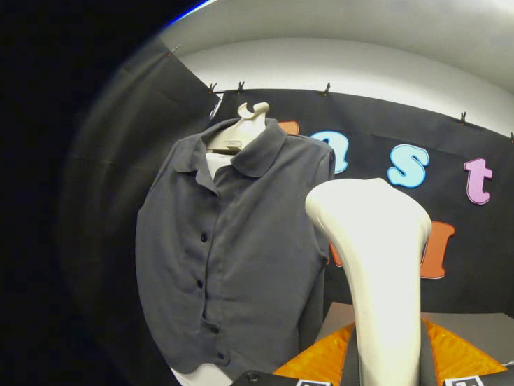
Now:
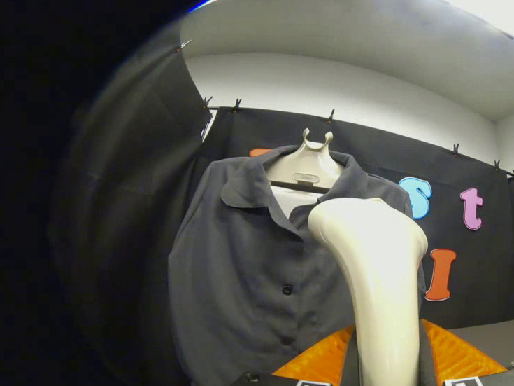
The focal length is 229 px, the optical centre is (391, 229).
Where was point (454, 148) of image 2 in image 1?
[462, 117]
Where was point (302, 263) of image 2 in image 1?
[214, 215]
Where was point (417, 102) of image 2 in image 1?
[434, 75]
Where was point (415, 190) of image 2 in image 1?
[410, 158]
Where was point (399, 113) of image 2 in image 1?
[414, 85]
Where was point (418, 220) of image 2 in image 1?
[412, 191]
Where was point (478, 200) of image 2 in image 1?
[486, 172]
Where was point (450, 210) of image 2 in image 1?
[451, 180]
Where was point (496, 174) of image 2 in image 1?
[511, 146]
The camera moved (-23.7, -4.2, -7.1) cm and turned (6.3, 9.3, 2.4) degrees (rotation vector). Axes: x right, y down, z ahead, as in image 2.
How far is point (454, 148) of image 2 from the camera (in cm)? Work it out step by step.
Same point in image 1: (462, 117)
Lens distortion: too large to triangulate
Estimated depth: about 149.2 cm
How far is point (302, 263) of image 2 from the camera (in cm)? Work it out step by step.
Same point in image 1: (214, 215)
Lens distortion: too large to triangulate
Estimated depth: about 34.8 cm
